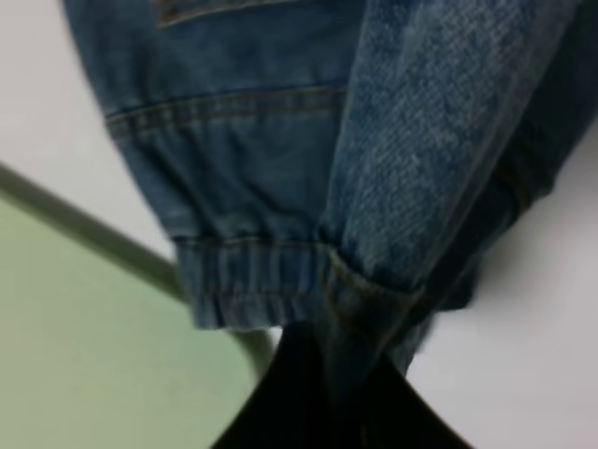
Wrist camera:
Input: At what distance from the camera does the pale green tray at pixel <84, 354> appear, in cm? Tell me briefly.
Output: Depth: 28.4 cm.
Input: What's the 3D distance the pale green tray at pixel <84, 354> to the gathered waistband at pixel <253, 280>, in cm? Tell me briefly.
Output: About 10.6 cm apart.
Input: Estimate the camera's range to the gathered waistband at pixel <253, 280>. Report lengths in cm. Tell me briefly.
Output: I'd say 23.9 cm.
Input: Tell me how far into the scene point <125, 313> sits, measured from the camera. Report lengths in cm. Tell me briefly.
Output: The depth is 27.2 cm.
